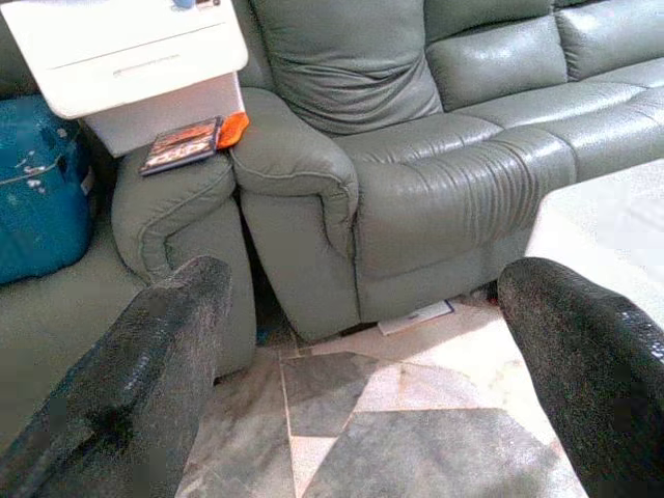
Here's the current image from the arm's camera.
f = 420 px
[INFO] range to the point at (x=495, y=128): 112.4 cm
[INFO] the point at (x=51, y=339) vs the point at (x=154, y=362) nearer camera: the point at (x=154, y=362)
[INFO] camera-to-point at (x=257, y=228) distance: 83.1 cm
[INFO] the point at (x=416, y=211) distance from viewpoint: 86.7 cm
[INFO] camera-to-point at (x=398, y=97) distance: 124.4 cm
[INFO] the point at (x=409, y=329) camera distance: 109.9 cm
